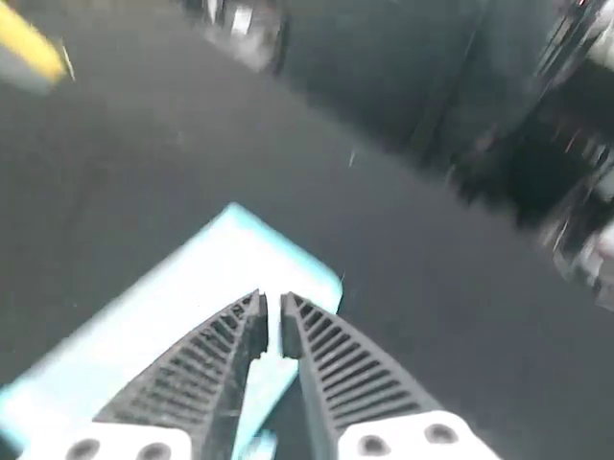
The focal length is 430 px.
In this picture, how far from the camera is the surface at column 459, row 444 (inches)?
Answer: 2.9 inches
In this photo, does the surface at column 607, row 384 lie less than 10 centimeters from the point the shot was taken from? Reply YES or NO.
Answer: NO
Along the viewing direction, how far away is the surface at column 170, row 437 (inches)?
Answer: 2.9 inches
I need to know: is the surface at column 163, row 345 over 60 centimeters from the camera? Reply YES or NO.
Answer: NO
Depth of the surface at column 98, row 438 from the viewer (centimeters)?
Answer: 7.3 centimeters
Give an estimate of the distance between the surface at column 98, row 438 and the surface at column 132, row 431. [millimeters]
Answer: 6 millimeters
